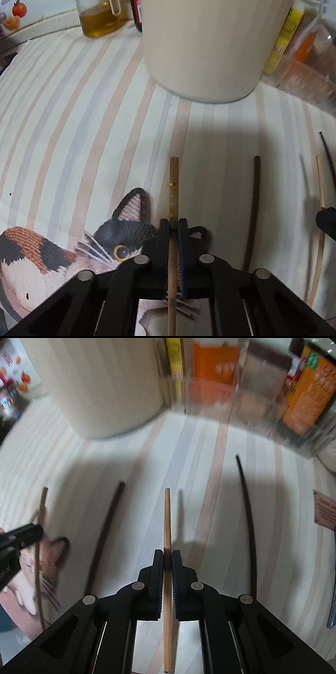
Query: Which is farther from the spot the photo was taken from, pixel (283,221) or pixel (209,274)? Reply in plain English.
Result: I'd go with pixel (283,221).
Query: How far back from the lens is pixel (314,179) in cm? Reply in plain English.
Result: Close to 17.6 centimetres.
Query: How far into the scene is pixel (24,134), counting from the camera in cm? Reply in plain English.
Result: About 19.4 centimetres.
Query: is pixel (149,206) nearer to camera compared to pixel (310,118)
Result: Yes.
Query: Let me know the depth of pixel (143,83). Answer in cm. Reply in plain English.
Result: Close to 21.4 centimetres.
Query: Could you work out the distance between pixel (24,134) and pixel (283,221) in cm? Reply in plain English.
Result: Around 34.5 centimetres.
